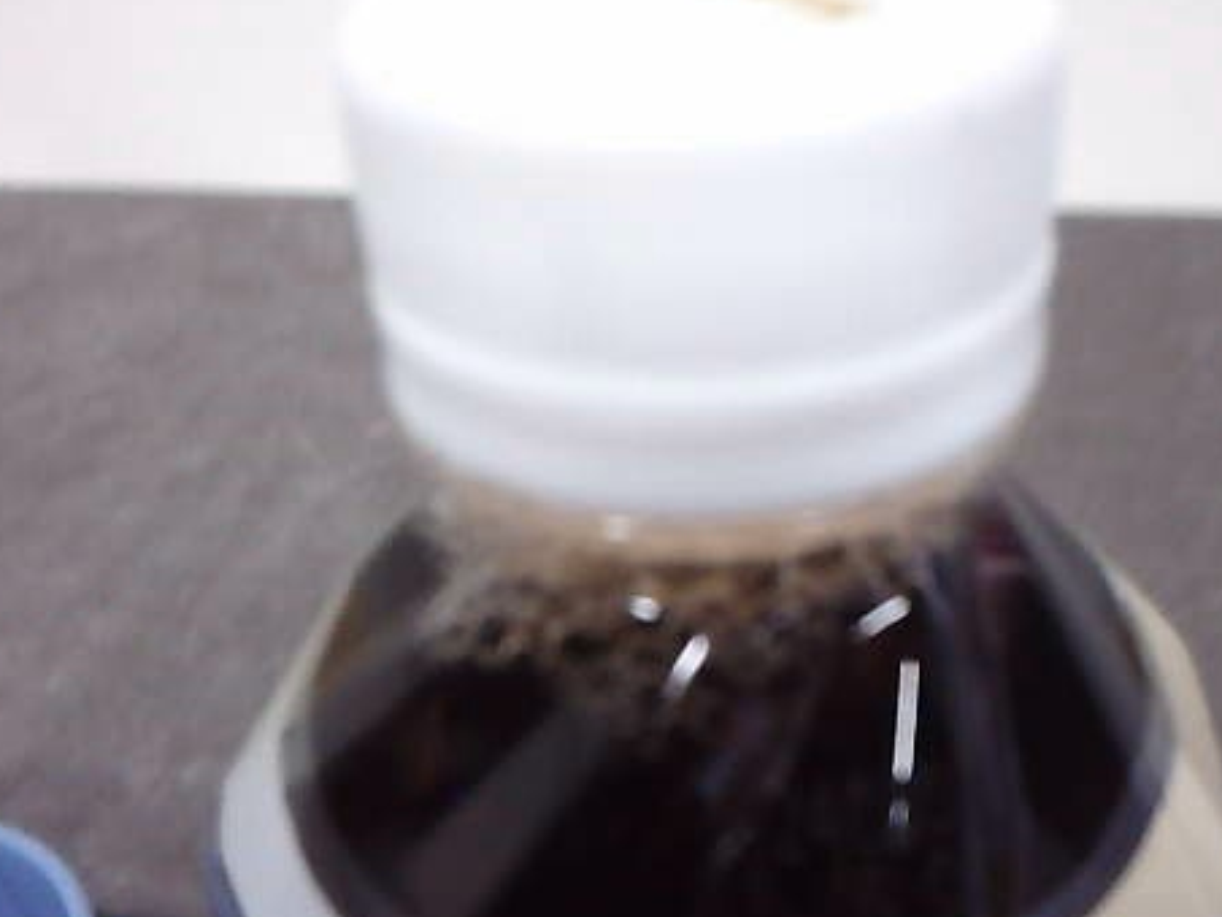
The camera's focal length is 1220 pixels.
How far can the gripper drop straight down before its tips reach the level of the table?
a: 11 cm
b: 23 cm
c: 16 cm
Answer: c
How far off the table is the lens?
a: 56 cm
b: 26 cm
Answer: b
